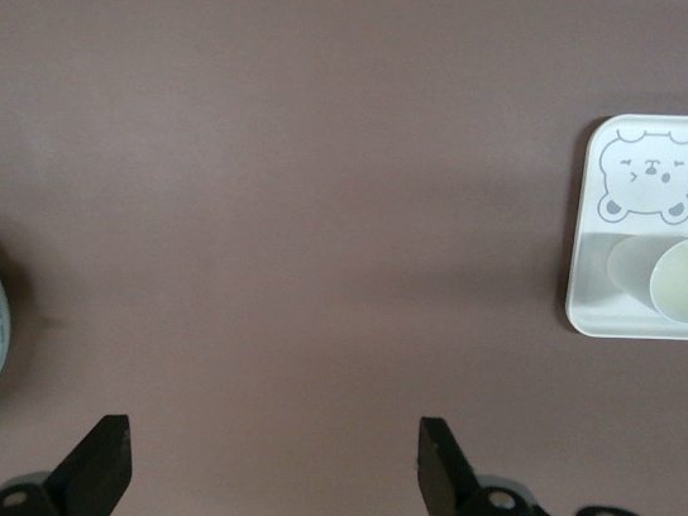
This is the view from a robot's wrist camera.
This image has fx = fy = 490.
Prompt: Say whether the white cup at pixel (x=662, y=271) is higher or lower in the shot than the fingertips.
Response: In the shot, the white cup at pixel (x=662, y=271) appears higher than the fingertips.

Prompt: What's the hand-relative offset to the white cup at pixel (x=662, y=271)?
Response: It's 311mm to the right, 30mm up and 250mm forward.

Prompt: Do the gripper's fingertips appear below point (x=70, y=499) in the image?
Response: No.

